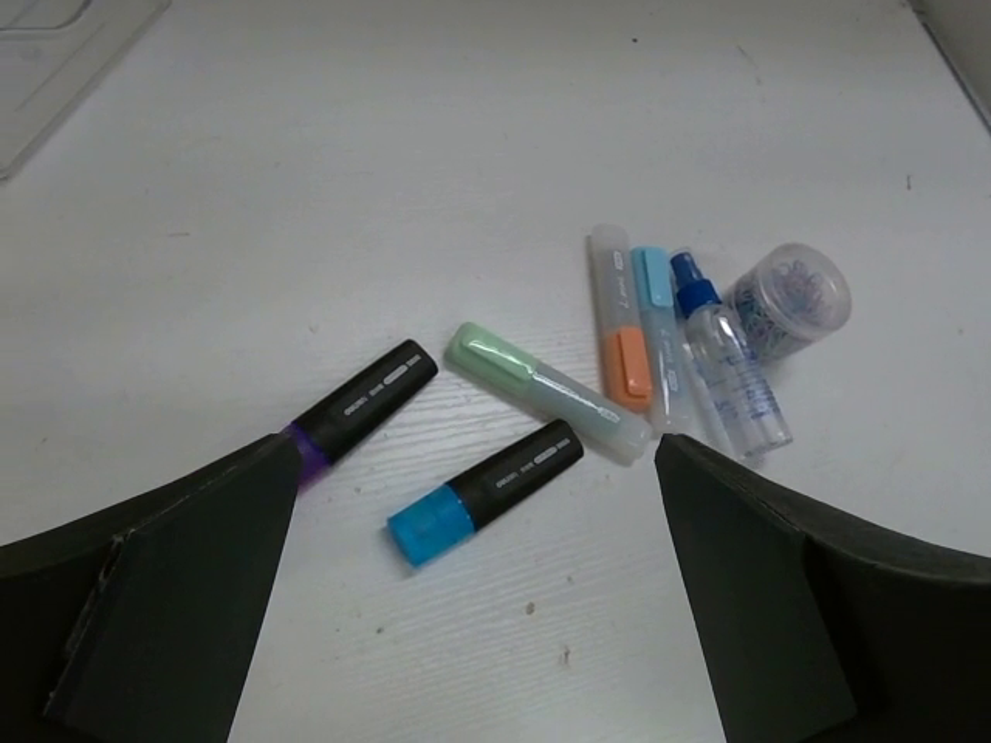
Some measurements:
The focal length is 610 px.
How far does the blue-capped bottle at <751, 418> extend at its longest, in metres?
Roughly 0.127 metres

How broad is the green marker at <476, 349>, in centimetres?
Roughly 2.3 centimetres

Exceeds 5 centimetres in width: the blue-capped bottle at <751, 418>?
No

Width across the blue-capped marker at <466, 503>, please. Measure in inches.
Roughly 1.0 inches

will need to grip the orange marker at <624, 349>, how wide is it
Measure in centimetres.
Roughly 2.2 centimetres

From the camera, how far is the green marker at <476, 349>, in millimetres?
Roughly 309 millimetres

